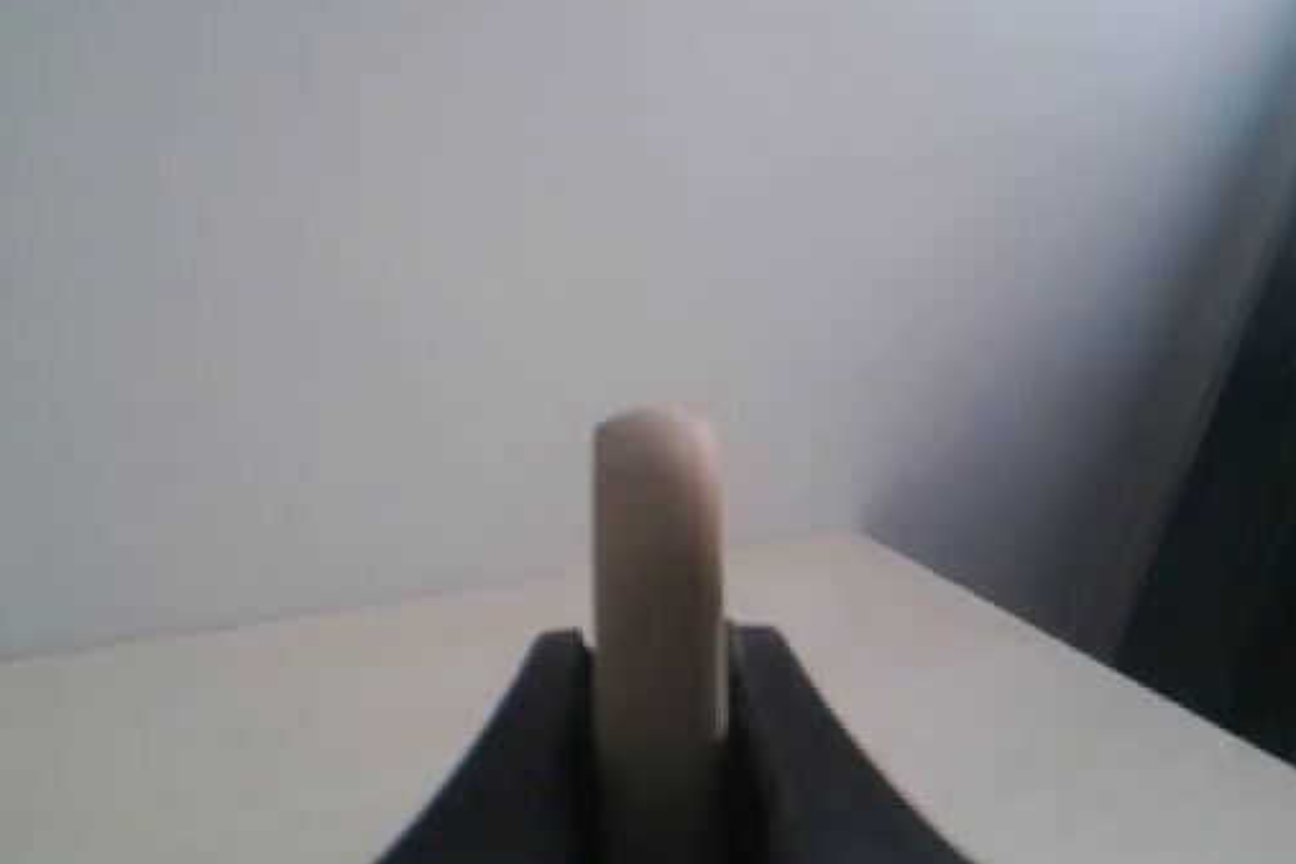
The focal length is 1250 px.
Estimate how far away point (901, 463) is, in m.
0.960
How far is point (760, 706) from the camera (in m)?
0.098
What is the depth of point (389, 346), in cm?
56.8
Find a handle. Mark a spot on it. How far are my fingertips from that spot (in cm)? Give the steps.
Where the fingertips would meet: at (659, 720), depth ≈ 12.0 cm
Handle: at (660, 673), depth ≈ 9.5 cm
Forward = object depth − fingertip depth = 9.5 − 12.0 = -2.5 cm
Right of the fingertips ≈ 0.0 cm
Down from the fingertips ≈ -1.0 cm
Distance = √(forward² + right² + down²) = √((-2.5)² + 0.0² + (-1.0)²) = 2.7 cm
